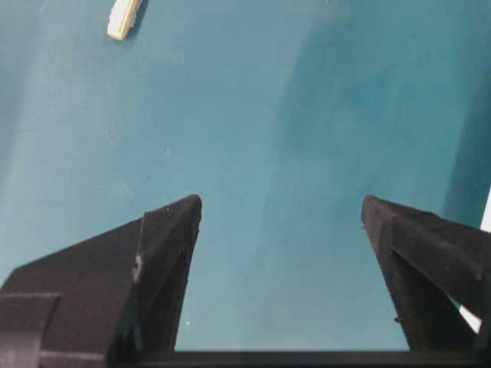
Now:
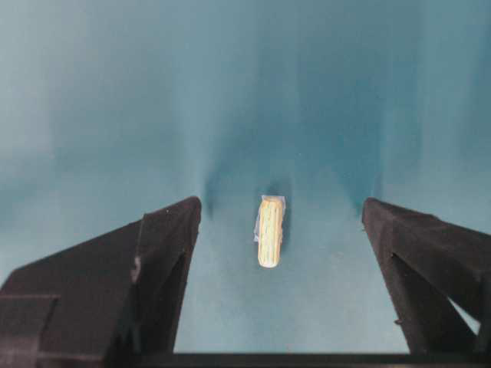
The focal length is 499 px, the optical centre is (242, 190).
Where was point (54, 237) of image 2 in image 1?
out of view
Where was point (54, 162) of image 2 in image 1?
out of view
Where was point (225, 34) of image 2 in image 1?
out of view
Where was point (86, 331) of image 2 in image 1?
on the gripper
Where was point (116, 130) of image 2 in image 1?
out of view
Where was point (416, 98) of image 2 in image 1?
out of view
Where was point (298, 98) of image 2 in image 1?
out of view
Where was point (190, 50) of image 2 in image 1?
out of view
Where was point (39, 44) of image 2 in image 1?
out of view
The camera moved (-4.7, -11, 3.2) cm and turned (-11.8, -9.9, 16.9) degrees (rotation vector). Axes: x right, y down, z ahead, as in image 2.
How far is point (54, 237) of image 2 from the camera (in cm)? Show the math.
Match in image 1: out of view, so can't triangulate
Estimated depth ≈ 16.0 cm
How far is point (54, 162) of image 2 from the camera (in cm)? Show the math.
Match in image 1: out of view, so can't triangulate
Estimated depth ≈ 15.4 cm
